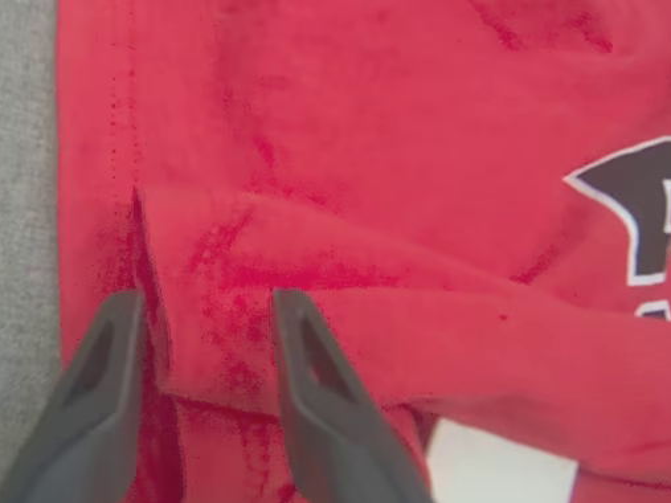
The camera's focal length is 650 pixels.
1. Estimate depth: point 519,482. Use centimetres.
13.4
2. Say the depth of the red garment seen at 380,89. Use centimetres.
16.8
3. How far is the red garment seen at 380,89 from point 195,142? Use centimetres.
5.2
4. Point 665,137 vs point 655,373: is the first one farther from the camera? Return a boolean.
True
